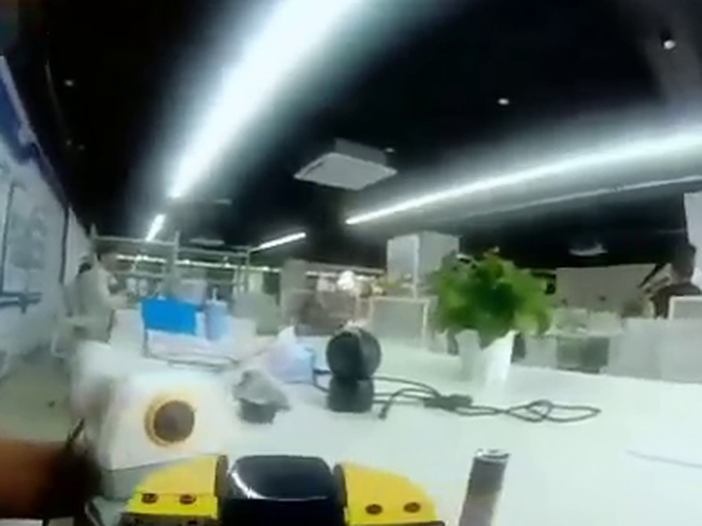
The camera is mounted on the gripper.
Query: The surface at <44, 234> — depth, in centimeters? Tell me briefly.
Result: The surface at <44, 234> has a depth from the camera of 343.9 centimeters.
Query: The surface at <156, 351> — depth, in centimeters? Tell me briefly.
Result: The surface at <156, 351> has a depth from the camera of 94.4 centimeters.
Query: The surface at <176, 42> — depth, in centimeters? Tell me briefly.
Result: The surface at <176, 42> has a depth from the camera of 223.2 centimeters.
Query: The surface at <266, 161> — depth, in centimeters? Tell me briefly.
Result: The surface at <266, 161> has a depth from the camera of 429.9 centimeters.
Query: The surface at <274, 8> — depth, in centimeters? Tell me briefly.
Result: The surface at <274, 8> has a depth from the camera of 201.7 centimeters.
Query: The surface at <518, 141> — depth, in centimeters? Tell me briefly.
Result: The surface at <518, 141> has a depth from the camera of 355.0 centimeters.
